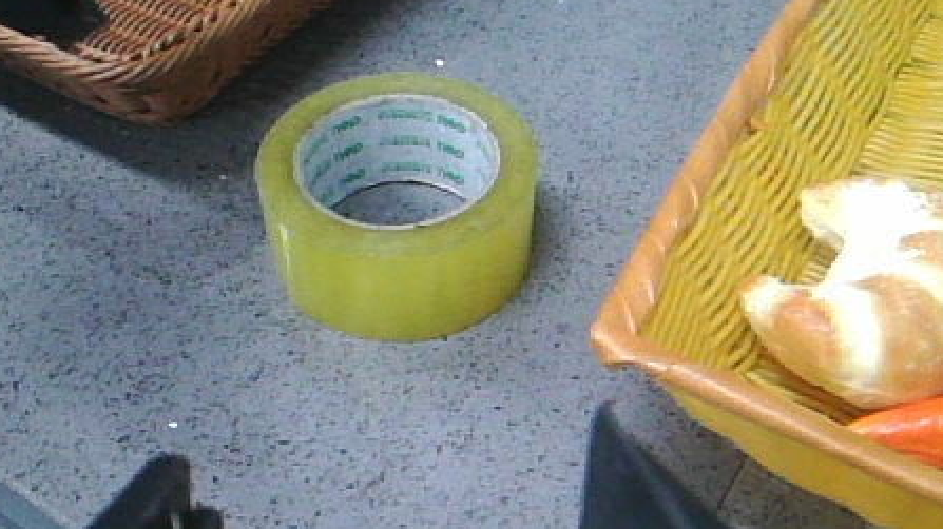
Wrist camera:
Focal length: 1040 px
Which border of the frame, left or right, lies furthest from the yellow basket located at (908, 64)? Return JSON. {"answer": "left"}
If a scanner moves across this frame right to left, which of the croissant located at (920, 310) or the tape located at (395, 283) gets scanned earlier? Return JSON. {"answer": "the croissant"}
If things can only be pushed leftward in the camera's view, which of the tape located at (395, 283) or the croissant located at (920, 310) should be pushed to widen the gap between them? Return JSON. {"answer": "the tape"}
